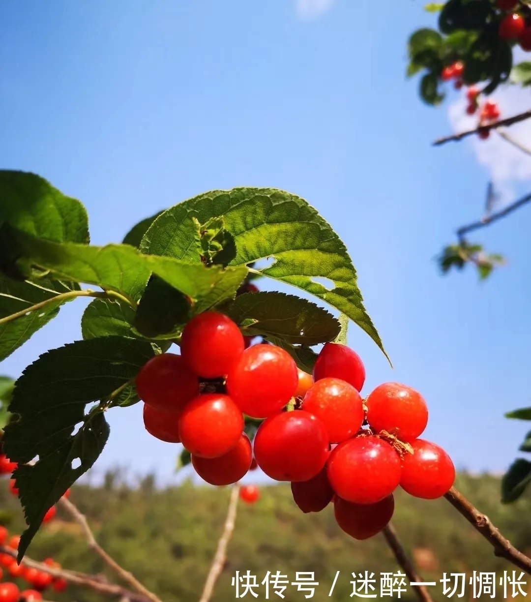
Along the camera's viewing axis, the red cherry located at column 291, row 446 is 14 cm out.
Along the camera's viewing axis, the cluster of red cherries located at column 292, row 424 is 14 cm out.
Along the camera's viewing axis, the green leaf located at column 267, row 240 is 16 cm out.
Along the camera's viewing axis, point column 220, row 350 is 14 cm out.
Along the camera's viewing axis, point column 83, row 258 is 14 cm out.
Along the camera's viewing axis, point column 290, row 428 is 14 cm out.
